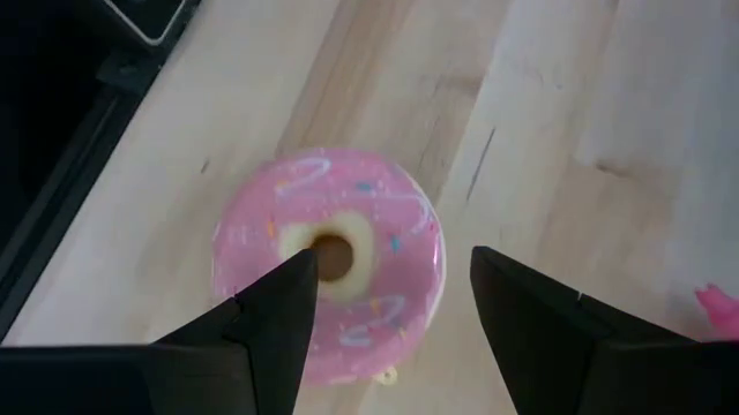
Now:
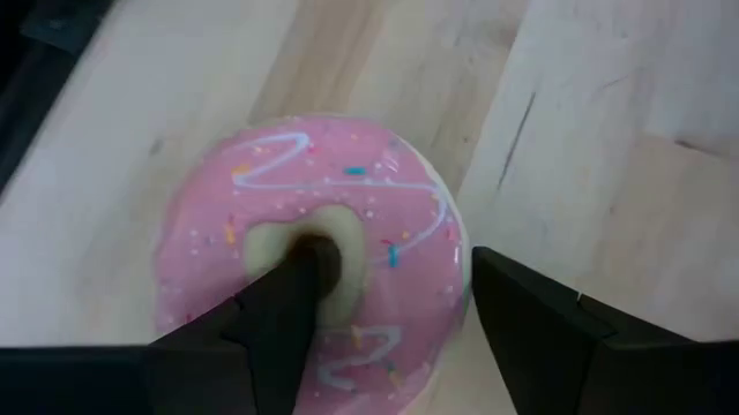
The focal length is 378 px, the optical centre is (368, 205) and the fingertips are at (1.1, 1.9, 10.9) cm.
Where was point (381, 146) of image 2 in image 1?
[382, 169]
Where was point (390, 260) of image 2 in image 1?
[392, 250]
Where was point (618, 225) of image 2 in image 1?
[555, 229]
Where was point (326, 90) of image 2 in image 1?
[338, 125]
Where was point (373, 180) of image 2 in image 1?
[377, 193]
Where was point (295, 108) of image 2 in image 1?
[313, 138]
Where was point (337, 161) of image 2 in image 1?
[351, 179]
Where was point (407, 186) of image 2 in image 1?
[401, 197]
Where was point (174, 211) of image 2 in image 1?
[231, 211]
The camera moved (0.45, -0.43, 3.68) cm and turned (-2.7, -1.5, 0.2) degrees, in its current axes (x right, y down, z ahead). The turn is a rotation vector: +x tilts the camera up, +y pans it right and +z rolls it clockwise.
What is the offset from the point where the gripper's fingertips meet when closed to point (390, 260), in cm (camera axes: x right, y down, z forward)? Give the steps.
Same point in image 1: (392, 250)
Lens distortion: small
Without the rotation = (392, 250) rotated by (2.7, 1.5, -0.2) degrees = (402, 232)
Parallax in y = 232 - 260 = -28 px
Pixels from centre = 232 - 205 = 27 px
Depth = (focal length * move down - pixels from centre * move ahead) / parallax = (378 * (-0.43) - 27 * 3.68) / (-28) = (-162.54 - 99.36) / (-28) = -261.9 / (-28) = 9.4 cm
Right of the camera = (x - centre x) * depth / focal length = (390 - 368) * 9.4 / 378 = 0.5 cm
Down from the camera = (y - centre y) * depth / focal length = (260 - 205) * 9.4 / 378 = 1.4 cm
From the fingertips = (right, down, depth) - fingertips = (0.5, 1.4, 9.4) - (1.1, 1.9, 10.9) = (-0.6, -0.5, -1.5) cm
Is that point where the fingertips would close? yes
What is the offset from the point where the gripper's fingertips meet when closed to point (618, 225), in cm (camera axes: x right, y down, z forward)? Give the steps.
Same point in image 1: (555, 229)
Lens distortion: small
Without the rotation = (555, 229) rotated by (2.7, 1.5, -0.2) degrees = (567, 211)
Parallax in x = 567 - 618 = -51 px
Pixels from centre = 567 - 368 = 199 px
Depth = (focal length * move right - pixels from centre * move ahead) / parallax = (378 * 0.45 - 199 * 3.68) / (-51) = (170.1 - 732.32) / (-51) = -562.22 / (-51) = 11.0 cm
Right of the camera = (x - centre x) * depth / focal length = (618 - 368) * 11.0 / 378 = 7.3 cm
Down from the camera = (y - centre y) * depth / focal length = (225 - 205) * 11.0 / 378 = 0.6 cm
From the fingertips = (right, down, depth) - fingertips = (7.3, 0.6, 11.0) - (1.1, 1.9, 10.9) = (6.2, -1.3, 0.1) cm
Is that point where the fingertips would close? no
